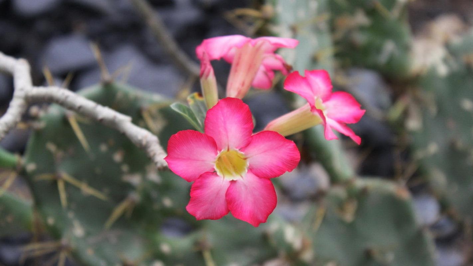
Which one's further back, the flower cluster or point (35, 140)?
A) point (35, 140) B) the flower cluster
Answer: A) point (35, 140)
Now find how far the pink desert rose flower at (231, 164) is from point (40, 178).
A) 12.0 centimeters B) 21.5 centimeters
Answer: B) 21.5 centimeters
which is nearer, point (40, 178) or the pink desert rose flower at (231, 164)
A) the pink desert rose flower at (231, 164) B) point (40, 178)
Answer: A) the pink desert rose flower at (231, 164)
